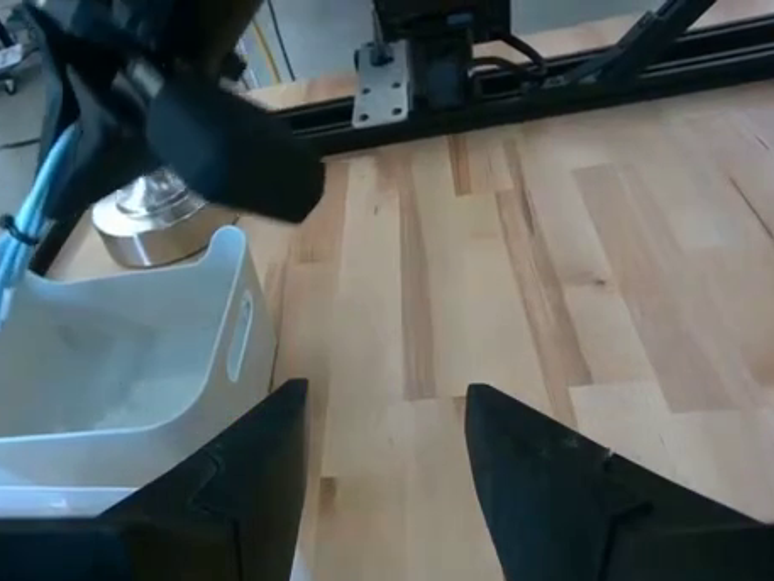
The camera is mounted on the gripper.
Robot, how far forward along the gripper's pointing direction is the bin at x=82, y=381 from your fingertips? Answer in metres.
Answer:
roughly 0.237 metres
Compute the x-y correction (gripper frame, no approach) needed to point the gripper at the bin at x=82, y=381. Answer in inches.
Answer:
left by 7.3 inches and down by 4.7 inches
